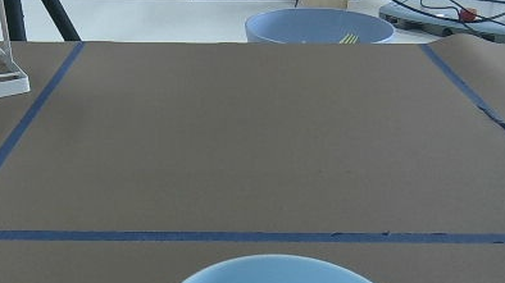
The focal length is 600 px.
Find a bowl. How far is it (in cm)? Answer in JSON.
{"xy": [289, 26], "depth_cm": 85.9}
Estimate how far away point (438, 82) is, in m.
0.591
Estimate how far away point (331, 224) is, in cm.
37.2
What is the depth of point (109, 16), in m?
1.215
